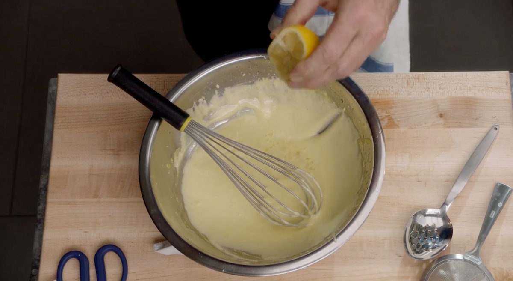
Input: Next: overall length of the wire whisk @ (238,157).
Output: 303 mm
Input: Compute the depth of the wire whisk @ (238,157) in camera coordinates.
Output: 583 mm
